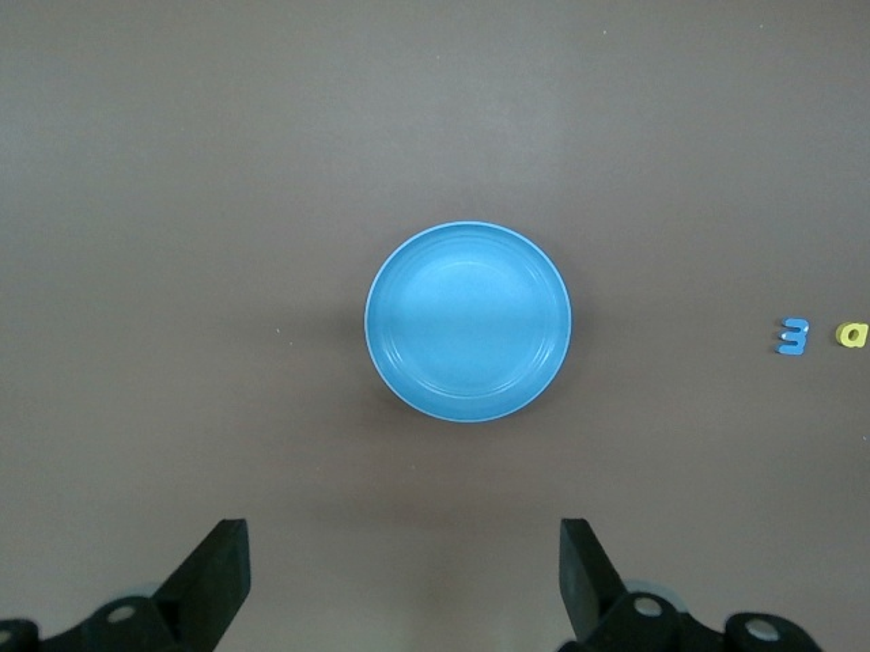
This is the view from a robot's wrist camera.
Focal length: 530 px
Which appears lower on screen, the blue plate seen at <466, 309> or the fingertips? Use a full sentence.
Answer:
In the picture, the fingertips appear lower than the blue plate seen at <466, 309>.
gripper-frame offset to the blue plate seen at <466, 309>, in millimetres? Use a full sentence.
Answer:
The TCP reaches the blue plate seen at <466, 309> after a tool-frame translation of 37 millimetres right, 53 millimetres up and 362 millimetres forward.
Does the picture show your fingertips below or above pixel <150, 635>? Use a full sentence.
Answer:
In the picture, the fingertips are above pixel <150, 635>.
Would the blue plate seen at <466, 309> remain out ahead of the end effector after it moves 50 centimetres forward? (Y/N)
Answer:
N
